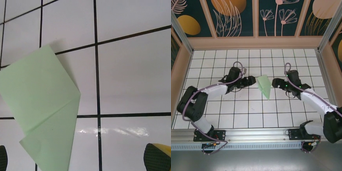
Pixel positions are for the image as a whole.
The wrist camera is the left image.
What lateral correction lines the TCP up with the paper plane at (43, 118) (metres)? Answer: 0.044 metres left, more or less.
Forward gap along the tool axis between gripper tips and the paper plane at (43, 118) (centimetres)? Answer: Approximately 11.5 centimetres.
